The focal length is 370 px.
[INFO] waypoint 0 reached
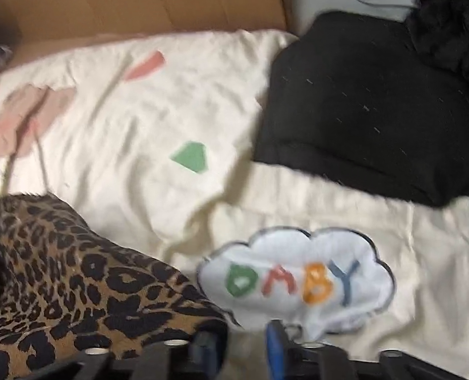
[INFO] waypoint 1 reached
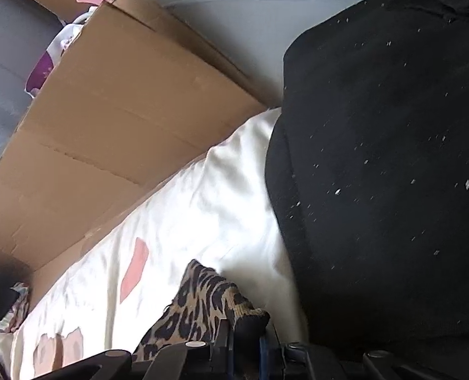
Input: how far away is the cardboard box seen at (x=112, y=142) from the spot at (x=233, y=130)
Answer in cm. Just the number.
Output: 14.8
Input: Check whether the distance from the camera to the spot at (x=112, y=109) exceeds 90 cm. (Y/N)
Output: N
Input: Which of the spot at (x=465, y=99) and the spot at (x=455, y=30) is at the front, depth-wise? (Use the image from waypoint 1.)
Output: spot at (x=465, y=99)
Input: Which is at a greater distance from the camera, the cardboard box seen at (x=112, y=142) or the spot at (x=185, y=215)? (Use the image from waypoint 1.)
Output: cardboard box seen at (x=112, y=142)
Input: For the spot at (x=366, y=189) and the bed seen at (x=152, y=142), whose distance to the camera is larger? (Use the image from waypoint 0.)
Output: bed seen at (x=152, y=142)
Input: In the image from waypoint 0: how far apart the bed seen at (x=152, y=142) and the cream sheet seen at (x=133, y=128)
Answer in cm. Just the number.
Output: 5.0
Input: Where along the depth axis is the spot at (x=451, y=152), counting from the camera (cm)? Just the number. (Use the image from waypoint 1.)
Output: 17.2
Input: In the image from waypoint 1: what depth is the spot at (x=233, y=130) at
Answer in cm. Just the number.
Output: 42.1
